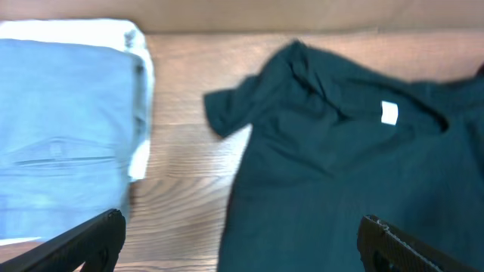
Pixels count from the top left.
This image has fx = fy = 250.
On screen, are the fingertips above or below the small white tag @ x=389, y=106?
The fingertips appear below the small white tag @ x=389, y=106 in the image.

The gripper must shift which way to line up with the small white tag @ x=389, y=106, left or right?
Looks like right.

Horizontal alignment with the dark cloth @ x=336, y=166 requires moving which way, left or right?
Pretty sure it's right.

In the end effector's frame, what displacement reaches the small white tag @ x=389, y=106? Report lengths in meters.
Move the gripper 0.262 m to the right, 0.073 m down and 0.347 m forward.

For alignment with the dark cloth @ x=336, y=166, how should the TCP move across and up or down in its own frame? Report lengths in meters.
The in-plane displacement from the gripper axis to the dark cloth @ x=336, y=166 amounts to 0.160 m to the right and 0.158 m down.

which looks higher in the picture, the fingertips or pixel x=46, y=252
The fingertips are higher in the picture.

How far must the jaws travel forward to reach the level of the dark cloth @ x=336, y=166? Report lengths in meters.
About 0.283 m along the axis.

